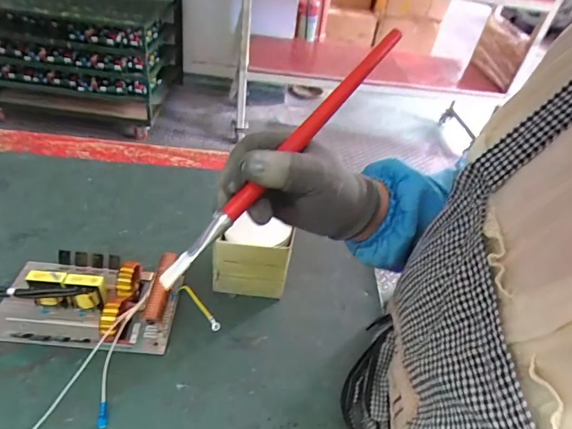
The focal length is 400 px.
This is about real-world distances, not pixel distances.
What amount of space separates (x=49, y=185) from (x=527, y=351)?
831mm

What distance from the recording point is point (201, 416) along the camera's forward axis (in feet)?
1.540

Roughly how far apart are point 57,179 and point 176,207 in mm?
258

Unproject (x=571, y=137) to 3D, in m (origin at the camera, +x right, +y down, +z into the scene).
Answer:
(0.158, -0.043, 0.221)

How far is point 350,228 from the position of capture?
357 mm

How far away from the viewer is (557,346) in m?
0.186

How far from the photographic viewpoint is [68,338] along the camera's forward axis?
1.694 ft

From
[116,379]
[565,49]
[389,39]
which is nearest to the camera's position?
[565,49]

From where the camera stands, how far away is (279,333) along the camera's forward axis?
0.567 meters

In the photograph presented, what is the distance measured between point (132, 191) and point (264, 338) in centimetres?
40.5

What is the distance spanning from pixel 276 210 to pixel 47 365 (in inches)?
14.64

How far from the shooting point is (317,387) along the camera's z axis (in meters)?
0.507

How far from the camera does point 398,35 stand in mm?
348

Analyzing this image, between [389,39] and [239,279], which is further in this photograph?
[239,279]

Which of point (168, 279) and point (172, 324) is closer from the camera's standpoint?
point (168, 279)

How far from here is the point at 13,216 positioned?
27.64 inches

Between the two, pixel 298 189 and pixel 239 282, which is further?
pixel 239 282

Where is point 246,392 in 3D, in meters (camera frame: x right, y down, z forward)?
(-0.049, 0.222, 0.498)

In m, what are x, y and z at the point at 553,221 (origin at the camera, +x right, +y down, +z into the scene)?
(0.141, 0.003, 0.211)

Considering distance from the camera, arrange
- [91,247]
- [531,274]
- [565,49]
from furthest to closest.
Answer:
[91,247], [565,49], [531,274]

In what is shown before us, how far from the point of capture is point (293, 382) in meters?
0.512

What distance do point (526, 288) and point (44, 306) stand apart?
1.893 ft

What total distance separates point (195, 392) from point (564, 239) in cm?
43.1
